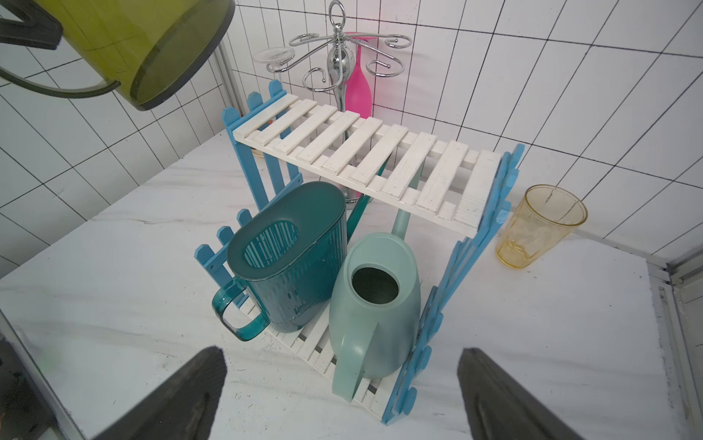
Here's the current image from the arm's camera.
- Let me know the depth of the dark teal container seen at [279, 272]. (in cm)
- 26.6 centimeters
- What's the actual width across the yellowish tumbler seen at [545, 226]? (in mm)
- 85 millimeters
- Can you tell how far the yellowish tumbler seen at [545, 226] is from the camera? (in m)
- 0.379 meters
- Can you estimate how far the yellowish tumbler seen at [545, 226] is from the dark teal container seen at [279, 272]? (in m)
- 0.400 meters
